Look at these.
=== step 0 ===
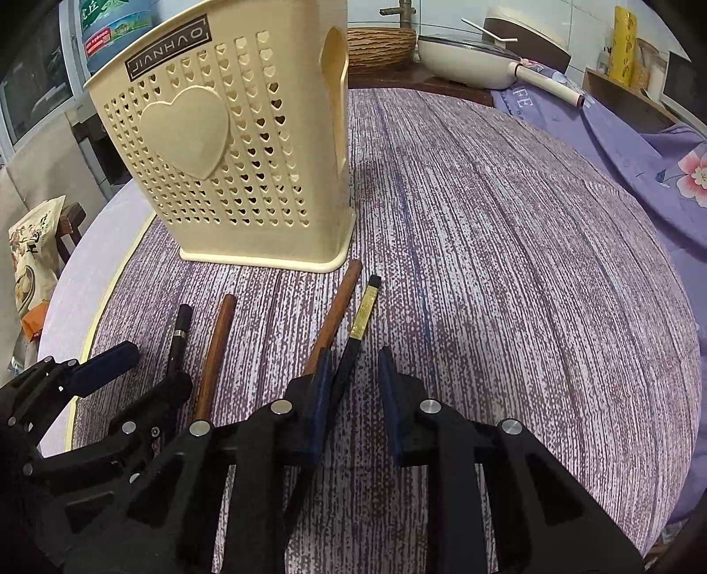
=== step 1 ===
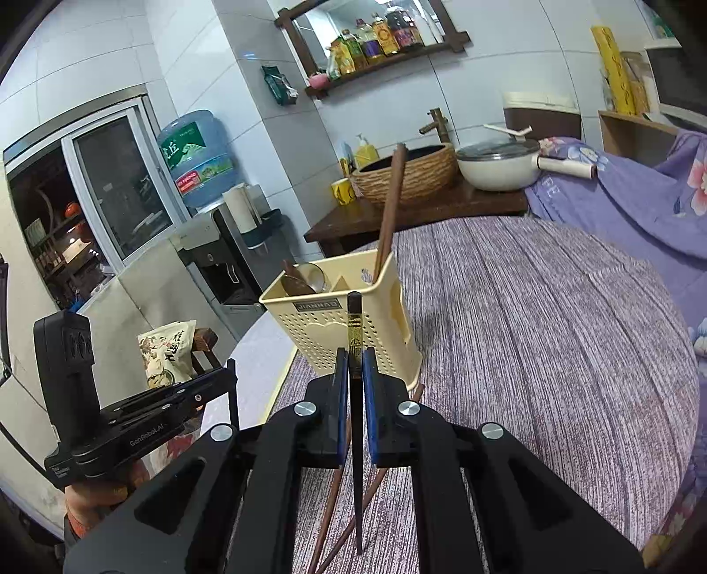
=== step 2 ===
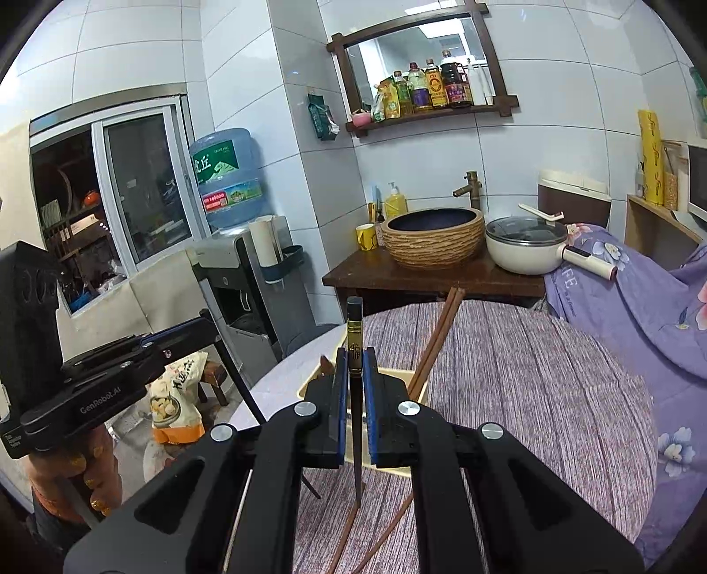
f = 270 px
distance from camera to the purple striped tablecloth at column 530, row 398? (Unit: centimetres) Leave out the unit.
35.2

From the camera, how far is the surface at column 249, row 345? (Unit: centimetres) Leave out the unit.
116.8

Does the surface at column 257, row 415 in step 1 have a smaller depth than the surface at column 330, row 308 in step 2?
Yep

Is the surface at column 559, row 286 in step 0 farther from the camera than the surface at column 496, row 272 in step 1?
Nope

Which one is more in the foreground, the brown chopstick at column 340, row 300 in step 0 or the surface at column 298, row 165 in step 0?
surface at column 298, row 165 in step 0

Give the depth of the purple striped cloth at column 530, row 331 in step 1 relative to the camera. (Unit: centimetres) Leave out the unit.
28.8

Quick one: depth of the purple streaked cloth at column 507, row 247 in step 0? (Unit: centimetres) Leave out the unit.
16.8

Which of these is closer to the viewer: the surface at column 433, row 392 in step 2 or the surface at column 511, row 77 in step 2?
surface at column 433, row 392 in step 2

